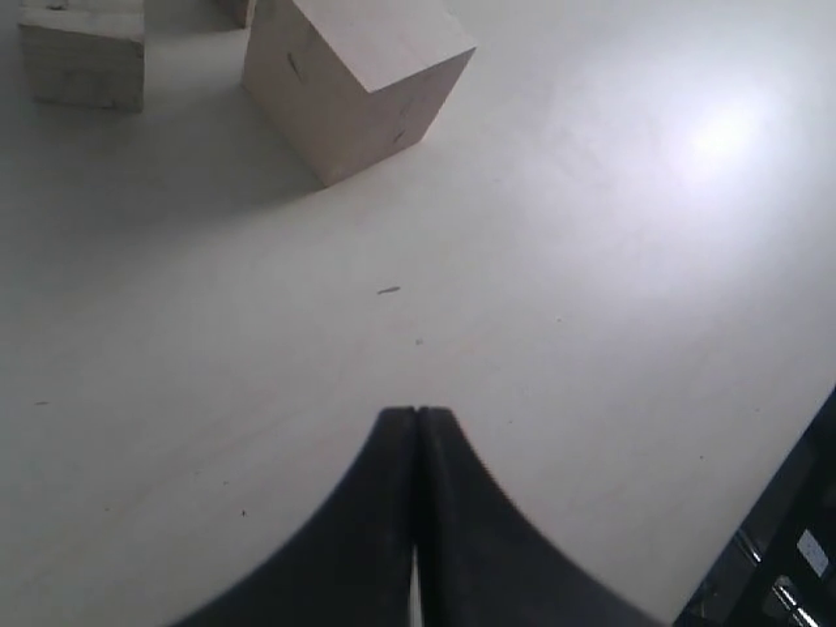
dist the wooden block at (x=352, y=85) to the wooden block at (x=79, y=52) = 12.6 cm
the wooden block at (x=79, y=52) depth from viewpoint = 29.8 cm
